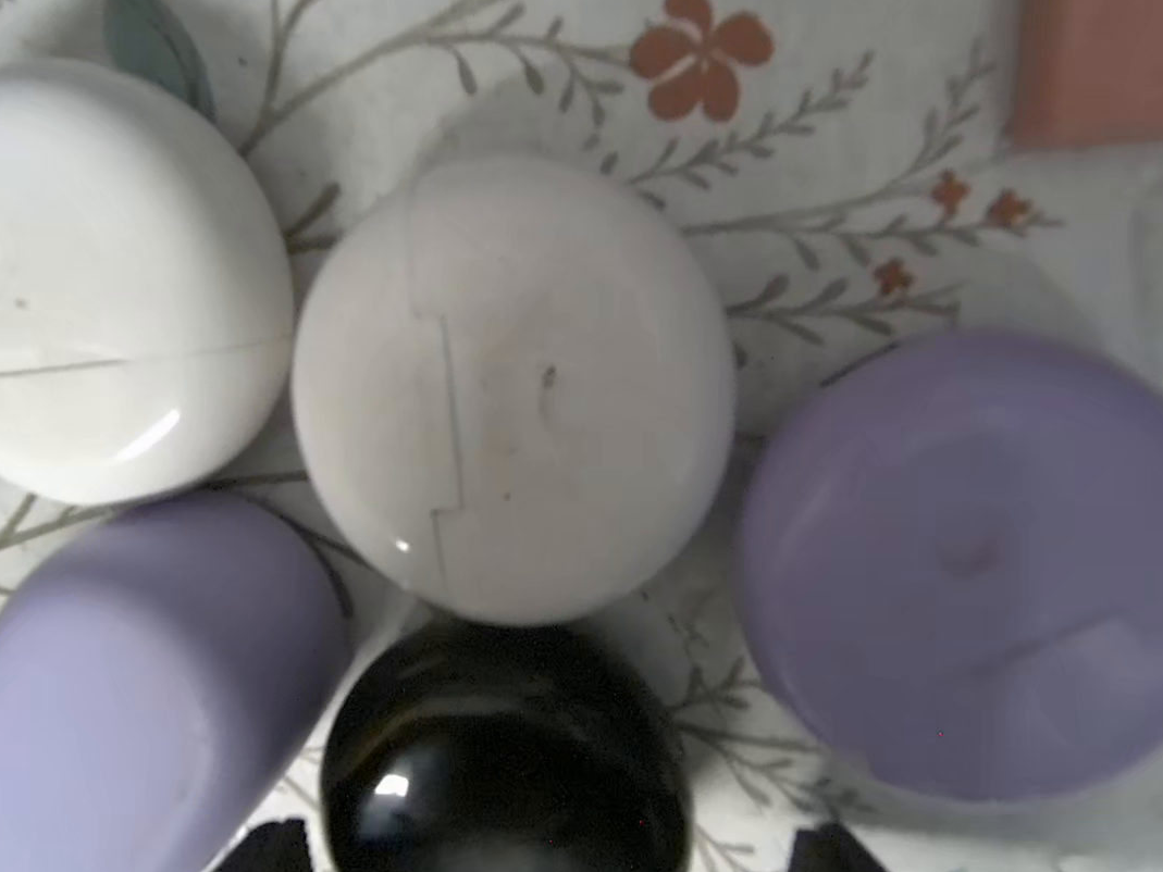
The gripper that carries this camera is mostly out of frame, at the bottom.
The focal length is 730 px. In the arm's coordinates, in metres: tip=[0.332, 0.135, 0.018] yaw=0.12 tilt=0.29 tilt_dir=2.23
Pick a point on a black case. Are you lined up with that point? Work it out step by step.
Black case: pixel (503, 813)
Where the gripper would land: (561, 861)
Error right in the image ≈ -0.007 m
Error up in the image ≈ 0.011 m
Image right, in the arm's axes = (cos(yaw), sin(yaw)) = (cos(0.12), sin(0.12)) = (0.993, 0.120)
Image up, in the arm's axes = (-sin(yaw), cos(yaw)) = (-0.120, 0.993)
Move = error right × image right + error up × image up = -0.007 × (0.993, 0.120) + 0.011 × (-0.120, 0.993) = (-0.008, 0.010) m
New position = tip + move = (0.332, 0.135) + (-0.008, 0.010) = (0.324, 0.145) m
Length of the move = √((-0.008)² + 0.010²) = 0.013 m
Lined up (within 0.02 m)? 0.013 < 0.02, so yes
